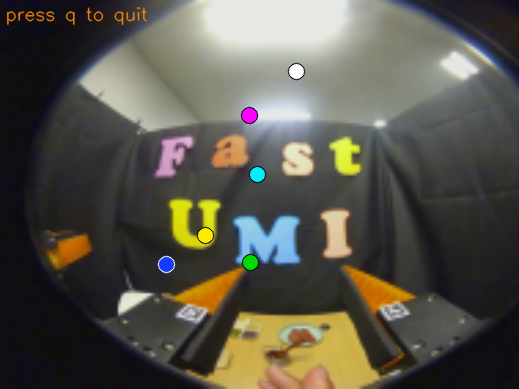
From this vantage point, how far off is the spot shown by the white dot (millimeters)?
1664
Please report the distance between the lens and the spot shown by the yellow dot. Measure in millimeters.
890
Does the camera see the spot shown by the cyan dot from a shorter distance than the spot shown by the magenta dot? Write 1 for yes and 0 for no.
1
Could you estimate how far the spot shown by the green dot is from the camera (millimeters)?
827
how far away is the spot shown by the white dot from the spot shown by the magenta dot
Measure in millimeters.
1242
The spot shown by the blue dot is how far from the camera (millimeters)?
874
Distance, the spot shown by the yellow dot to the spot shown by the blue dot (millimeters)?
368
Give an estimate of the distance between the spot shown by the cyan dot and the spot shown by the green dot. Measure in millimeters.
526
